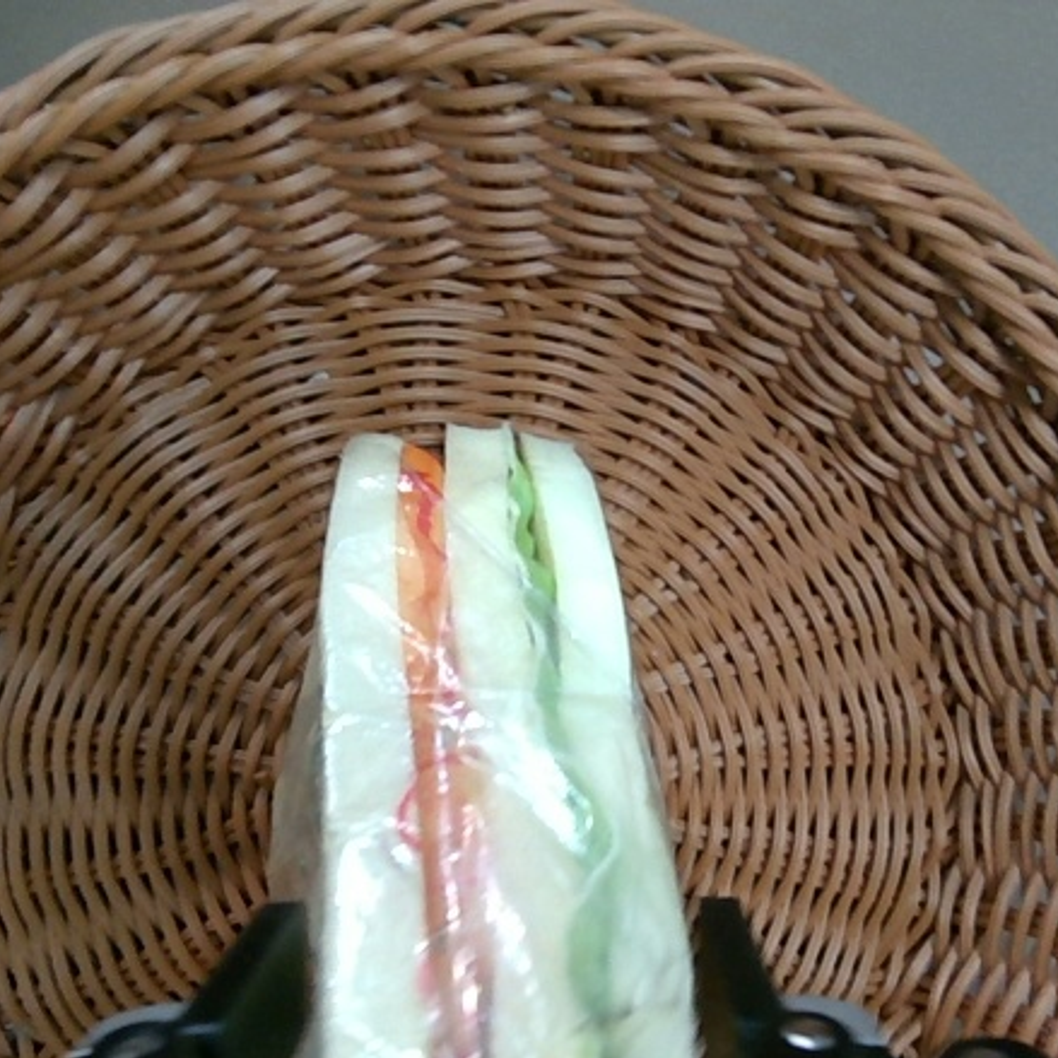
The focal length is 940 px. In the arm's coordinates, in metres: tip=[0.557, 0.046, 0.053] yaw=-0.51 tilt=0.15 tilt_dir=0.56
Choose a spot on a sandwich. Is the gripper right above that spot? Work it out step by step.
Sandwich: at (478, 844)
Going straight down, the gripper lands at: (492, 891)
Gap right in the picture: about -0.002 m
Gap up in the picture: about 0.020 m
Picture right, in the arm's axes = (cos(yaw), sin(yaw)) = (cos(-0.51), sin(-0.51)) = (0.873, -0.488)
Picture up, in the arm's axes = (-sin(yaw), cos(yaw)) = (0.488, 0.873)
Move = gap right * picture right + gap up * picture up = -0.002 * (0.873, -0.488) + 0.020 * (0.488, 0.873) = (0.008, 0.018) m
New position = tip + move = (0.557, 0.046) + (0.008, 0.018) = (0.565, 0.064) m
Distance to move = sqrt(0.008^2 + 0.018^2) = 0.01970 m
Lined up (within 0.02 m)? 0.01970 < 0.02, so yes
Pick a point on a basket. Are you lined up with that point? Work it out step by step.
Basket: at (938, 606)
Going straight down, the gripper lands at: (492, 891)
Gap right in the picture: about 0.100 m
Gap up in the picture: about 0.046 m
Picture right, in the arm's axes = (cos(yaw), sin(yaw)) = (cos(-0.51), sin(-0.51)) = (0.873, -0.488)
Picture up, in the arm's axes = (-sin(yaw), cos(yaw)) = (0.488, 0.873)
Move = gap right * picture right + gap up * picture up = 0.100 * (0.873, -0.488) + 0.046 * (0.488, 0.873) = (0.110, -0.009) m
New position = tip + move = (0.557, 0.046) + (0.110, -0.009) = (0.667, 0.037) m
Distance to move = sqrt(0.110^2 + (-0.009)^2) = 0.110 m
Lined up (within 0.02 m)? 0.110 >= 0.02, so no
